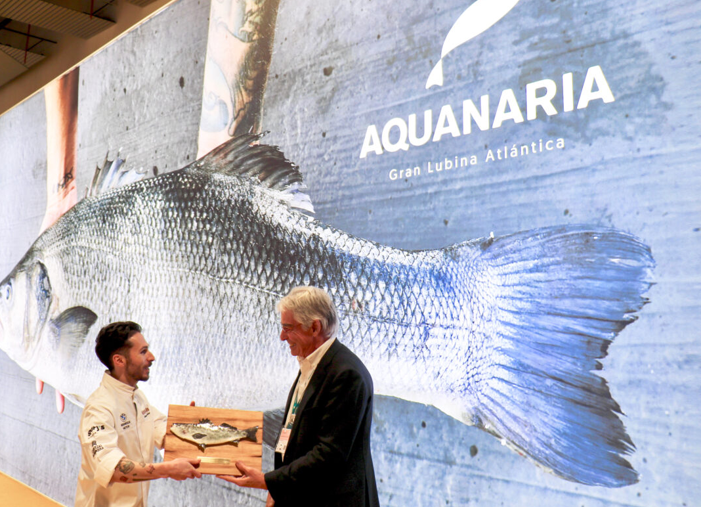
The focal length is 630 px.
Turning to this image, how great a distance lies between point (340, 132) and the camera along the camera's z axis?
246 centimetres

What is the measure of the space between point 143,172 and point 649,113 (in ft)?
8.72

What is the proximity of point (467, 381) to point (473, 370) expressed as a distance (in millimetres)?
42

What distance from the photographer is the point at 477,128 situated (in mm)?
2020

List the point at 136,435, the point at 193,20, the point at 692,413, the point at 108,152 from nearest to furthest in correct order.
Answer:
the point at 692,413, the point at 136,435, the point at 193,20, the point at 108,152

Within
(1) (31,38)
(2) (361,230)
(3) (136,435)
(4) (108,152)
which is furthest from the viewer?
(1) (31,38)

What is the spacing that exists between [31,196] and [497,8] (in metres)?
3.89

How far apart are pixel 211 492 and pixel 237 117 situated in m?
1.71

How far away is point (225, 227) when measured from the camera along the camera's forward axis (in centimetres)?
287

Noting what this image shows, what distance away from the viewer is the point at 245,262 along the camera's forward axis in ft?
8.99

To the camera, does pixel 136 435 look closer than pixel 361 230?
Yes

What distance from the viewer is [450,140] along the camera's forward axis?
6.85ft

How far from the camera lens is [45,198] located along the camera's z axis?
175 inches

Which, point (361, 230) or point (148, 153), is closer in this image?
point (361, 230)

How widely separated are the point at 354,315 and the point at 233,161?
1029 mm

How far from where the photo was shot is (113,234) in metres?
3.51

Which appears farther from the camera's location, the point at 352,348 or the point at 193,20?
the point at 193,20

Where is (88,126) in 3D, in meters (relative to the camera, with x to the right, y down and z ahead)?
(-1.68, -0.81, 4.05)

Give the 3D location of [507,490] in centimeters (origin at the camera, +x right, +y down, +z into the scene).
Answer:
(46, 69, 183)

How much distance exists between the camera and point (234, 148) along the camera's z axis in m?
2.88

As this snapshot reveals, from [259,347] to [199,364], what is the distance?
18.7 inches

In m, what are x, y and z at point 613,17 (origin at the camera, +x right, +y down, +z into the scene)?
(0.73, -0.65, 1.74)

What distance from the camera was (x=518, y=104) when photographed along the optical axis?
6.26 feet
